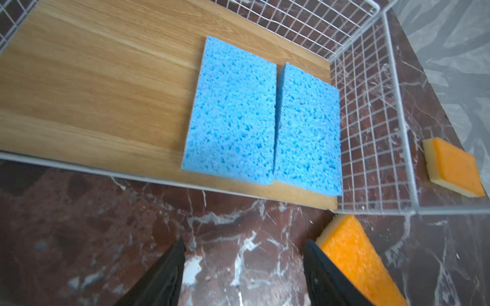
If you cut the photo in half but wanted to keep the yellow sponge seen at x=443, y=155, which half would you throw away, left or right?
Options: right | left

left

If this were one lens of a stereo pair, which would show the smaller disparity between left and right images: the blue sponge seen at x=230, y=134 or the yellow sponge seen at x=443, y=155?
Options: the blue sponge | the yellow sponge

the yellow sponge

Sweeping a sheet leftward across the whole view, which ends up covered last: the yellow sponge seen at x=443, y=155 or the blue sponge seen at x=230, y=134?
Options: the yellow sponge | the blue sponge

the blue sponge

Pulled directly away from the camera, would the yellow sponge seen at x=443, y=155 lead the way ahead of the orange sponge seen at x=342, y=241?
Options: yes | no

yes

If you subtract the horizontal image position of the orange sponge seen at x=342, y=241 from that of the blue sponge seen at x=230, y=134, measured from the left edge, is the result positive?
Options: no | yes

no

Would the orange sponge seen at x=342, y=241 be in the half of this photo touching the neighbouring image if the neighbour went on the right?
Options: no | yes

yes

